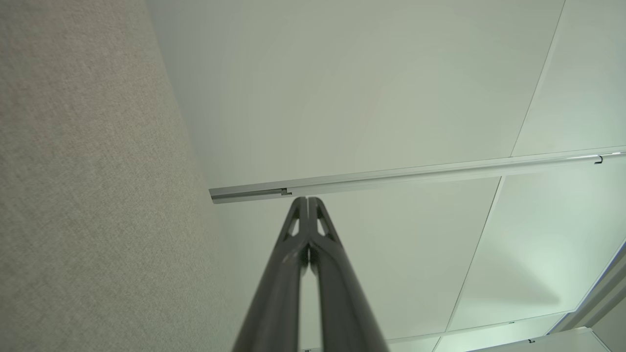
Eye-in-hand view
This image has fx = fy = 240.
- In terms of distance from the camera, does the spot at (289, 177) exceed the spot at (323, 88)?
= yes
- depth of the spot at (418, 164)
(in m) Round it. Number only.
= 0.48
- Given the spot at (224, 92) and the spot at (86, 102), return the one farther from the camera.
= spot at (224, 92)
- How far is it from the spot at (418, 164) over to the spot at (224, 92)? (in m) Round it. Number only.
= 0.40
